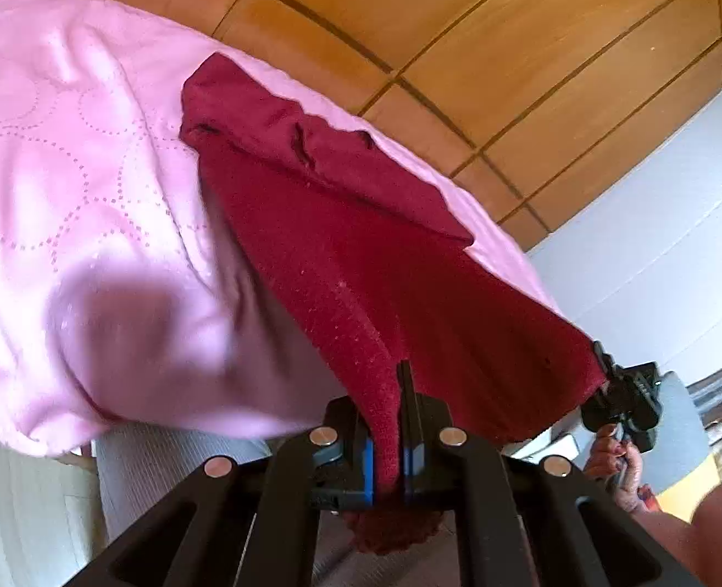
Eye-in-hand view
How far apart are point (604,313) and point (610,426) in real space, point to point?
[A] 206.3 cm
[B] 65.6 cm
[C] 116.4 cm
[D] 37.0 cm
[C] 116.4 cm
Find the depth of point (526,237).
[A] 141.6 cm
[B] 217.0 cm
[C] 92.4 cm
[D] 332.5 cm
[A] 141.6 cm
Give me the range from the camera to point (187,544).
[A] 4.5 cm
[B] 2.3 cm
[A] 4.5 cm
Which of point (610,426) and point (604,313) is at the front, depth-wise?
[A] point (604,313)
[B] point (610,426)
[B] point (610,426)
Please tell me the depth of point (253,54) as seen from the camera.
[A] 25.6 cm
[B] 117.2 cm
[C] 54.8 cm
[C] 54.8 cm
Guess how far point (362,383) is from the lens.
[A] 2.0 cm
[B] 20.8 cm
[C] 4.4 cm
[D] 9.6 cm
[D] 9.6 cm
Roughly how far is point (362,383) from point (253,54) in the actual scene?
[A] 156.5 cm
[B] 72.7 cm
[B] 72.7 cm
